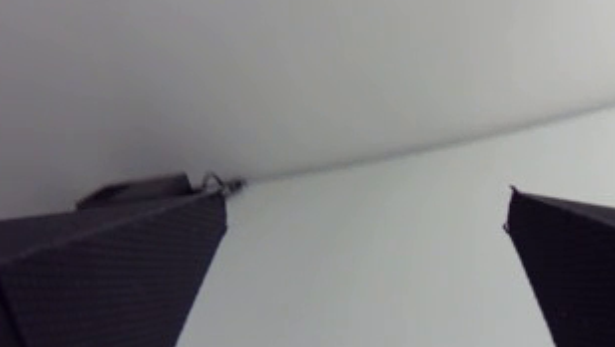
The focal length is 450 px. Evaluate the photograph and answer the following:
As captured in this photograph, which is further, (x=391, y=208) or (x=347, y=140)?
(x=347, y=140)

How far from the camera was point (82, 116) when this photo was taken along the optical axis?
949 mm

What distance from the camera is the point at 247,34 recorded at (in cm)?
78.5

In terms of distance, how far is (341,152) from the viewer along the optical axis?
2.724 ft

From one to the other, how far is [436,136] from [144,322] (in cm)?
74.7

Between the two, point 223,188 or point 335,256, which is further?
point 223,188

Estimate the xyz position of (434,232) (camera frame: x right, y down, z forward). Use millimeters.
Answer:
(145, 71, 508)

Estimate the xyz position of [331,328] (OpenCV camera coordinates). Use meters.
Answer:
(0.019, 0.143, 0.402)

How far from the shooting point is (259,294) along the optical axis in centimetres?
49.2

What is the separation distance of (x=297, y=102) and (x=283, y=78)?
0.164ft

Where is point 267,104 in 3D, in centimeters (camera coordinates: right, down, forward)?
(-7.4, -12.5, 82.9)

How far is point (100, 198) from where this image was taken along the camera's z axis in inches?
34.33

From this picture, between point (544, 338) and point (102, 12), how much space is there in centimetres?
93.5

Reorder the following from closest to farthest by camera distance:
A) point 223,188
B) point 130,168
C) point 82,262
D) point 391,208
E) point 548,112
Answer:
point 82,262, point 391,208, point 548,112, point 223,188, point 130,168

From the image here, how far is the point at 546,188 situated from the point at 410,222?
175 mm

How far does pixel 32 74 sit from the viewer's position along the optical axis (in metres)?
0.953

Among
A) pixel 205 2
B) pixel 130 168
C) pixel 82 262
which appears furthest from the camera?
pixel 130 168

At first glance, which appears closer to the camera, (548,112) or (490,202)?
(490,202)

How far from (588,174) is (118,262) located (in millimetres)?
566

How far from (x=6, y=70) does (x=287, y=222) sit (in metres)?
0.878

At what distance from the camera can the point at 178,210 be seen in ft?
0.303

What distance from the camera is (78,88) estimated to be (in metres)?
0.926

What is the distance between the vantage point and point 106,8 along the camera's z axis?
836mm
